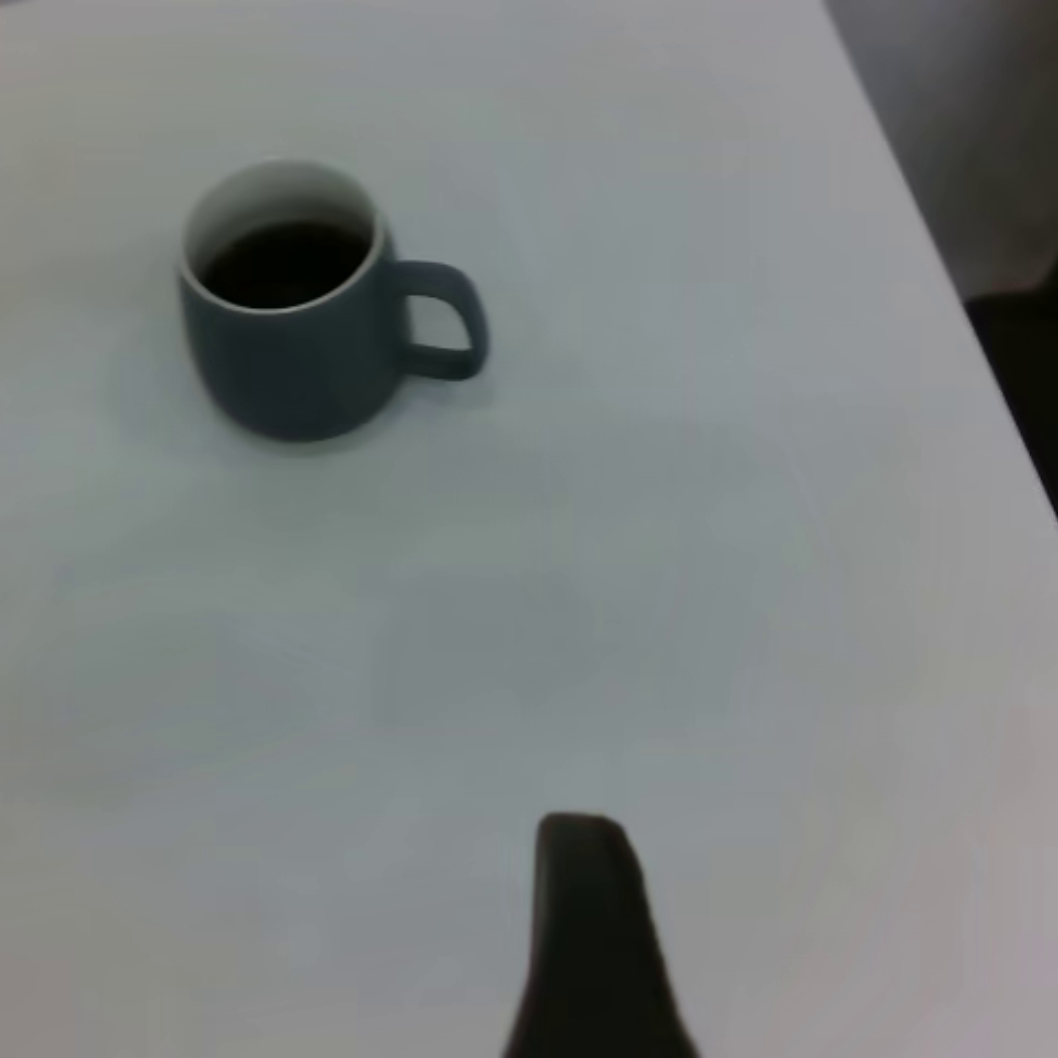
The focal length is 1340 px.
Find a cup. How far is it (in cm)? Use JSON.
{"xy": [292, 342], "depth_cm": 51.1}
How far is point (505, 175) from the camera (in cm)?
63.9
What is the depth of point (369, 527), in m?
0.547
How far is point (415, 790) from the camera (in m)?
0.490
